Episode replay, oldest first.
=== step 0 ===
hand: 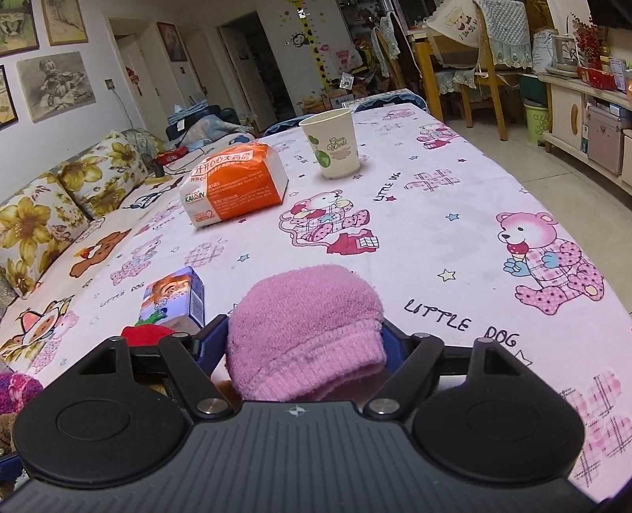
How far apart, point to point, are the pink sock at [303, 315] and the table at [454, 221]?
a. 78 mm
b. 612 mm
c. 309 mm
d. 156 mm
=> d. 156 mm
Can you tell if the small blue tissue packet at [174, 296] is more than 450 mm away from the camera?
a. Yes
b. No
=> b. No
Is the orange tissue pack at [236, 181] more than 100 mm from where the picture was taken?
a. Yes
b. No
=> a. Yes
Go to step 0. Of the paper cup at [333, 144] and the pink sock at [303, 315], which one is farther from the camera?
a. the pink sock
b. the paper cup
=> b. the paper cup
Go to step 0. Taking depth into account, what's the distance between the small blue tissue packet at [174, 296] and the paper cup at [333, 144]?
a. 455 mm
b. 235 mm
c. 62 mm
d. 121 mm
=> b. 235 mm
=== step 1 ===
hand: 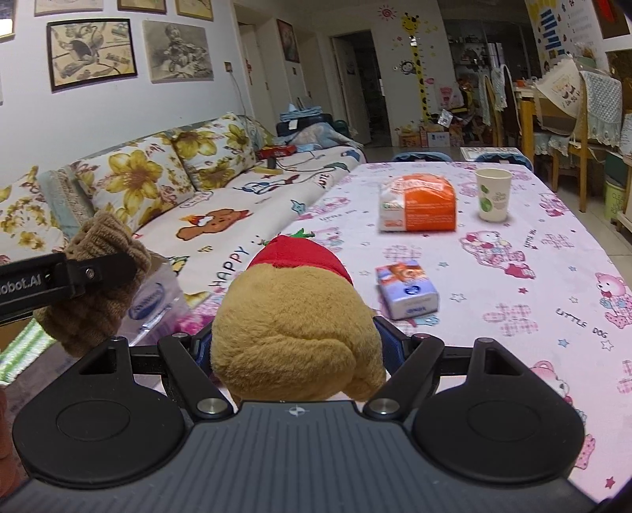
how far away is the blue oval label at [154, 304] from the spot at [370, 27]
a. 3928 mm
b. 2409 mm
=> a. 3928 mm
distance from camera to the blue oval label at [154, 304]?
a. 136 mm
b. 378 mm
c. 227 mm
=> c. 227 mm
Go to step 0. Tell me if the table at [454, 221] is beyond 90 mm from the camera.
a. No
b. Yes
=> b. Yes
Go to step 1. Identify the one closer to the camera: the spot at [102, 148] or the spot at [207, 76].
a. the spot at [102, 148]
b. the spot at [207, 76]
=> a. the spot at [102, 148]
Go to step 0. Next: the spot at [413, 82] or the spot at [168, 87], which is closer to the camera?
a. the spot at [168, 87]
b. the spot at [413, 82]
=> b. the spot at [413, 82]
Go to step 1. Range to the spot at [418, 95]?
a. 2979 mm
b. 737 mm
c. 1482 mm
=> a. 2979 mm
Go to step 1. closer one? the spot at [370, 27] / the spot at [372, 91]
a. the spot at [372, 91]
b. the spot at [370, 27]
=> b. the spot at [370, 27]
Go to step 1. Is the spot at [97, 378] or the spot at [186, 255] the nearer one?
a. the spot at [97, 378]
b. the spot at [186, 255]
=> a. the spot at [97, 378]
